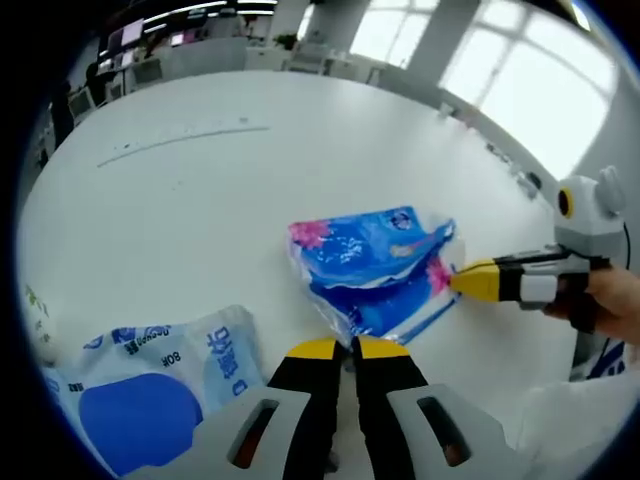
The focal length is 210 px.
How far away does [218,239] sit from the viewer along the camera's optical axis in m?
0.141

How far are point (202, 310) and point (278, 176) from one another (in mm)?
146

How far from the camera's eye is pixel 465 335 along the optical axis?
0.151 meters

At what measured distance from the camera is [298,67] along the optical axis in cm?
200.3

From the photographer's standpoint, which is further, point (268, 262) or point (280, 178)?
point (280, 178)

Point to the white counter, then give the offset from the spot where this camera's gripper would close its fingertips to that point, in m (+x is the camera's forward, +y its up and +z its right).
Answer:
(200,200), offset (0.032, 0.091, -0.121)

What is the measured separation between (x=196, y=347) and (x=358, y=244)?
132mm

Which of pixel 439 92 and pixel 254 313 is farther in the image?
pixel 439 92

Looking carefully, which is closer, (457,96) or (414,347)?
(414,347)

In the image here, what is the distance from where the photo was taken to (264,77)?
0.482 m

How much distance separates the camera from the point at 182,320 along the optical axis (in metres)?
0.100

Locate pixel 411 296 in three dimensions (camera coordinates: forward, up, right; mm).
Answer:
(152, -38, 54)

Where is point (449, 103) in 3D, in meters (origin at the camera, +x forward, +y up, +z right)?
(1.734, 1.582, 1.215)

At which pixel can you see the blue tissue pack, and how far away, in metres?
[374, 271], 0.147 metres

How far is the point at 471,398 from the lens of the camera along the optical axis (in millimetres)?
115

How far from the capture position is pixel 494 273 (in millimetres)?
134

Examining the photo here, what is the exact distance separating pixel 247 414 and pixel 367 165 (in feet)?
0.900

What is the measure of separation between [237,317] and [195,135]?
10.31 inches

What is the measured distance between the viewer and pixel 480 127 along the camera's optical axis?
1543 mm
